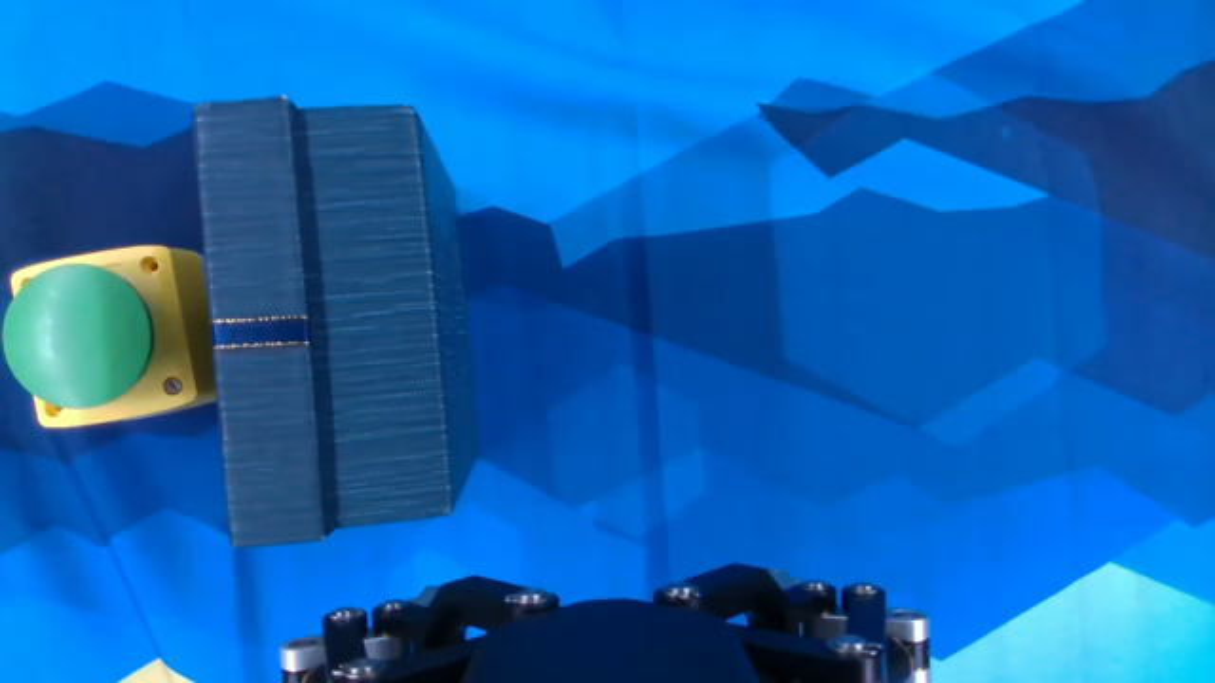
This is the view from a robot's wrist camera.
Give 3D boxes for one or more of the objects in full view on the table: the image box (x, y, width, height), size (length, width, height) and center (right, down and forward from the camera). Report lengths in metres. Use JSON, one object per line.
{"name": "dark blue box", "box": [196, 99, 281, 447], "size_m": [0.147, 0.075, 0.151], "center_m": [-0.097, -0.009, 0.368]}

